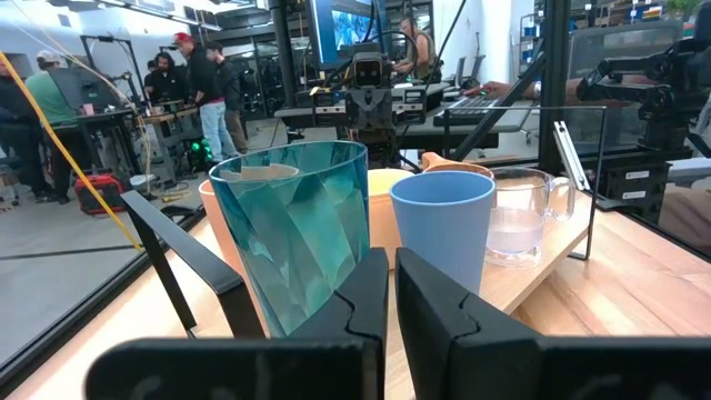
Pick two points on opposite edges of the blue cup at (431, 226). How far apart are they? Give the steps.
True size ≈ 6.8 cm
Edge pixels: (398, 221), (487, 235)
Size in the image = √((487 − 398)² + (235 − 221)²) = 90 px
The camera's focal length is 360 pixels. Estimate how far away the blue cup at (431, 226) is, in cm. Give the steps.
Depth = focal length × true size ÷ size in the image = 360 × 6.8 ÷ 90 = 27.2 cm
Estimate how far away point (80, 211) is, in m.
3.900
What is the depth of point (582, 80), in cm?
89.3
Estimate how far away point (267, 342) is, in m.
0.035
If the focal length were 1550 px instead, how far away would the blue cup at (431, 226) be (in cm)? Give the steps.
Depth = focal length × true size ÷ size in the image = 1550 × 6.8 ÷ 90 = 117.1 cm
